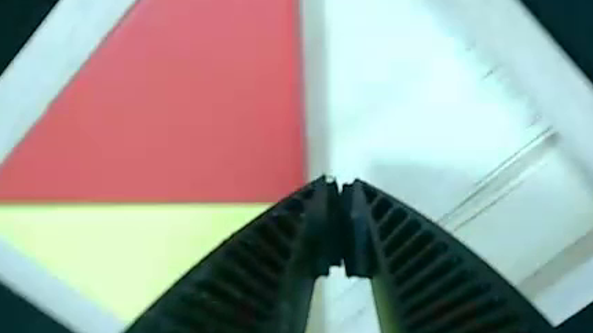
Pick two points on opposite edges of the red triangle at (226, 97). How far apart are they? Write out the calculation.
Real size ≈ 4.5 cm
Edge pixels: (128, 14), (304, 163)
Size in the image = √((304 − 128)² + (163 − 14)²) = 231 px
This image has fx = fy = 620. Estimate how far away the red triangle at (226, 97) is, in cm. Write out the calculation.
Depth = focal length × real size / size in the image = 620 × 4.5 / 231 = 12.1 cm
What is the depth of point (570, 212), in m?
0.14
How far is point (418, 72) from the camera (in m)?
0.12
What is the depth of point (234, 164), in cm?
13.1
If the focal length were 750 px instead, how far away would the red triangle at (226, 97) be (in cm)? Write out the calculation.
Depth = focal length × real size / size in the image = 750 × 4.5 / 231 = 14.6 cm
